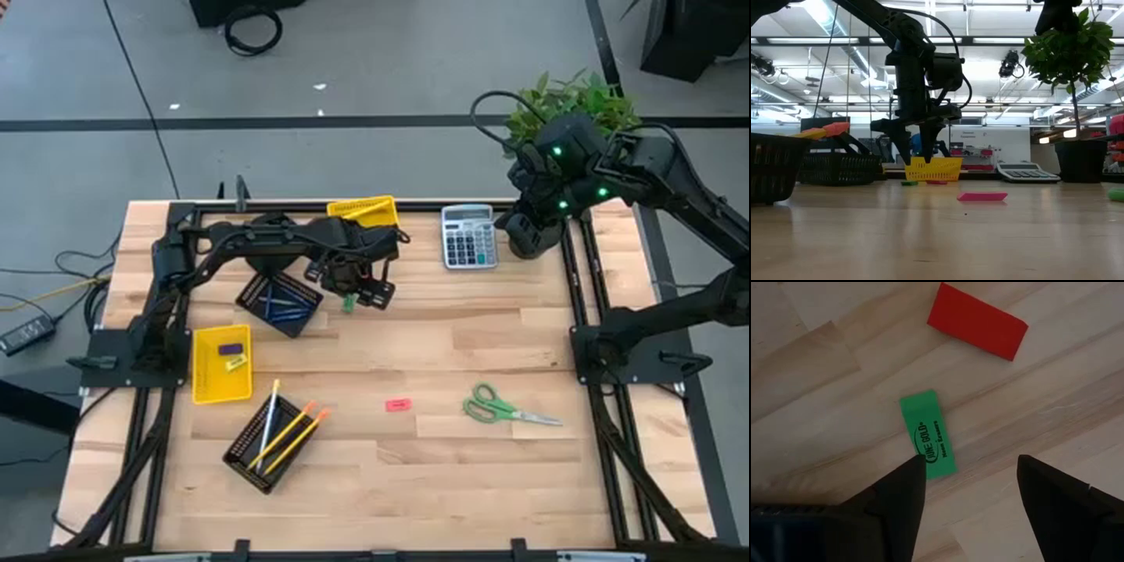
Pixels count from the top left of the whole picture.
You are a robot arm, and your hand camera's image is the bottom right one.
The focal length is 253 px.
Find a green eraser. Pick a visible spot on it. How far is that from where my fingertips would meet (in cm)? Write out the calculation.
Where the fingertips would meet: pixel (975, 468), depth ≈ 11.0 cm
Green eraser: pixel (927, 433), depth ≈ 14.0 cm
Ahead = object depth - fingertip depth = 14.0 - 11.0 = 3.0 cm
Right of the fingertips ≈ -2.4 cm
Down from the fingertips ≈ -1.4 cm
Straight-line distance = √(ahead² + right² + down²) = √(3.0² + (-2.4)² + (-1.4)²) = 4.1 cm
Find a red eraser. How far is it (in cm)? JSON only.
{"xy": [977, 321], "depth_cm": 12.4}
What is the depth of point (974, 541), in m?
0.173
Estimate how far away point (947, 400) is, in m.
0.141
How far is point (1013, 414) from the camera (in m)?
0.148
